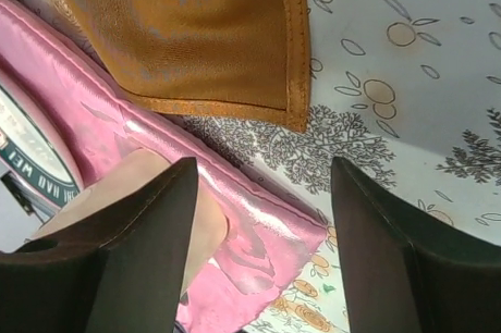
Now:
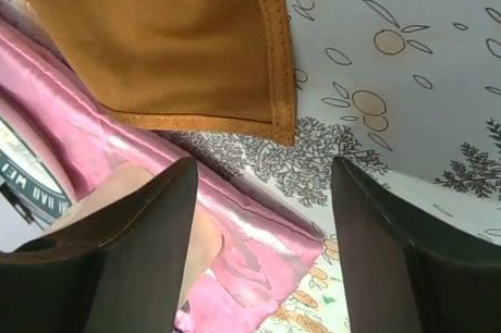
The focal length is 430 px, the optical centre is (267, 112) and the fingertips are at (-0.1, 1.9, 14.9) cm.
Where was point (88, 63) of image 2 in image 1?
[113, 49]
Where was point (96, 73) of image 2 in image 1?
[119, 58]
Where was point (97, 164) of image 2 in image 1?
[108, 152]
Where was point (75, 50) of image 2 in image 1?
[101, 36]
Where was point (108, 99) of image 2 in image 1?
[130, 83]
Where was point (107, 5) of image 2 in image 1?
out of view
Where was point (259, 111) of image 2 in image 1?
[275, 98]
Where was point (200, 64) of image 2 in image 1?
[221, 53]
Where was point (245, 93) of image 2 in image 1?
[262, 81]
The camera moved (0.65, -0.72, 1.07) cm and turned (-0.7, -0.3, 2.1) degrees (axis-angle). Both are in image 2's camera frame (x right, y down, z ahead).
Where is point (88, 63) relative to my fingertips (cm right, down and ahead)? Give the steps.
Match in image 1: (113, 49)
Lens distortion: small
Without the rotation = (113, 49) rotated by (0.7, 0.3, -2.1) degrees = (113, 49)
Parallax in x = 113 - 88 = 25 px
Pixels from centre = 113 - 267 = -154 px
Depth = (focal length · move right - pixels from centre · move ahead) / parallax = (430 · 0.65 - (-154) · 1.07) / 25 = (279.5 - (-164.78)) / 25 = 444.28 / 25 = 17.8 cm
Right of the camera = (x - centre x) · depth / focal length = (88 - 267) · 17.8 / 430 = -7.4 cm
Down from the camera = (y - centre y) · depth / focal length = (63 - 112) · 17.8 / 430 = -2.0 cm
From the fingertips = (right, down, depth) - fingertips = (-7.4, -2.0, 17.8) - (-0.1, 1.9, 14.9) = (-7.3, -3.9, 2.9) cm
Would closing now pinch that exact spot? no
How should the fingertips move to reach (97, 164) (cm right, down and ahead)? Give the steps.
Match in image 1: (108, 152)
Lens distortion: small, but there's too little parallax to triangulate reliably
Depth by eye ≈ 29.5 cm
Right of the camera = (x - centre x) · depth / focal length = (97 - 267) · 29.5 / 430 = -11.7 cm
Down from the camera = (y - centre y) · depth / focal length = (164 - 112) · 29.5 / 430 = 3.6 cm
From the fingertips = (right, down, depth) - fingertips = (-11.7, 3.6, 29.5) - (-0.1, 1.9, 14.9) = (-11.6, 1.7, 14.6) cm
Would closing now pinch that exact spot? no
